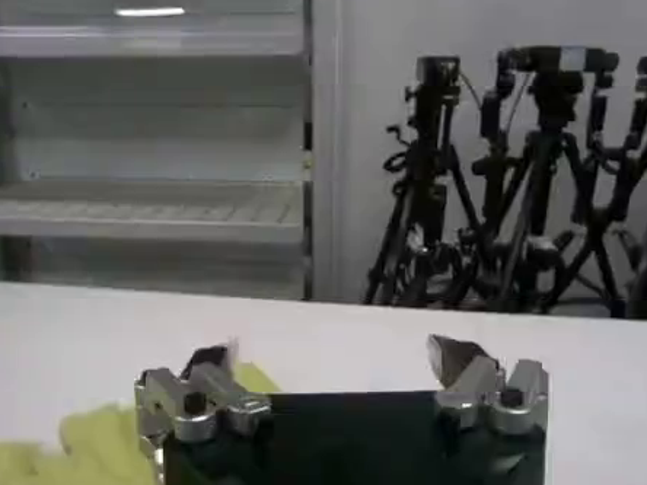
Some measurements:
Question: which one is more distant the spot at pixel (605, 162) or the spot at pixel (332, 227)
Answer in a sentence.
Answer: The more distant is the spot at pixel (332, 227).

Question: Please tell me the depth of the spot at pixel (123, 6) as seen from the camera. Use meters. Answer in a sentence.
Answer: Its depth is about 1.26 metres.

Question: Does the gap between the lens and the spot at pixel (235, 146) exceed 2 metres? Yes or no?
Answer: no

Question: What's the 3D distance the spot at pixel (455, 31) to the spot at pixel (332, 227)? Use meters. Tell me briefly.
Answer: Close to 0.65 metres.

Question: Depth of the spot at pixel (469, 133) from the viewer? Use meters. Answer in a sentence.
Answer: It's about 1.39 metres away.

